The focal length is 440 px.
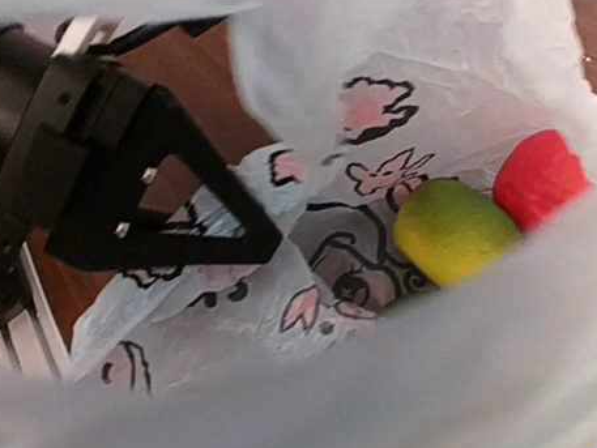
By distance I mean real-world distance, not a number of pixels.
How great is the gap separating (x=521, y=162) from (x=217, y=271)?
0.566ft

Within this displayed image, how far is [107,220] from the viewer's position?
0.139 m

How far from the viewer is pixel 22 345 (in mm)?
268

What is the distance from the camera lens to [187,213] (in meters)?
0.170

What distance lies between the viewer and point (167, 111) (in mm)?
133

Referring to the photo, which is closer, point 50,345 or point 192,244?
point 192,244

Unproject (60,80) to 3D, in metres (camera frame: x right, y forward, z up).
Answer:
(-0.062, 0.101, 0.038)

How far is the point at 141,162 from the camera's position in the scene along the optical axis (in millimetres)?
137

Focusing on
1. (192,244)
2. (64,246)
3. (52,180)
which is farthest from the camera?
(192,244)

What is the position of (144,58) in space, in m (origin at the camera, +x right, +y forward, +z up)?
(-0.160, 0.421, 0.173)

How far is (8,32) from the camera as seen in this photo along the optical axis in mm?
120

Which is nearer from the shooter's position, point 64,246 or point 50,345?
point 64,246

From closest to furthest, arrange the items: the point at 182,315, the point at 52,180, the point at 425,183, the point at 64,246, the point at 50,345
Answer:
the point at 52,180, the point at 64,246, the point at 182,315, the point at 425,183, the point at 50,345

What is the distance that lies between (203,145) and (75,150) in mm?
47

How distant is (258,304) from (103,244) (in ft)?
0.251

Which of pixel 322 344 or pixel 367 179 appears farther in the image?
pixel 367 179

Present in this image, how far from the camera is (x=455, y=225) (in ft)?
0.707

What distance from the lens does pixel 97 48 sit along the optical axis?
12.1 cm

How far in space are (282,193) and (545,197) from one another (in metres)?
0.143

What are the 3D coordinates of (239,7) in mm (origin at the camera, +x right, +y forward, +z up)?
(-13, 85, 46)

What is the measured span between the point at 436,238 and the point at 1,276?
312 millimetres

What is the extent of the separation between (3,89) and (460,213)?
0.207 m

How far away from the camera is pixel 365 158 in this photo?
22.6 centimetres
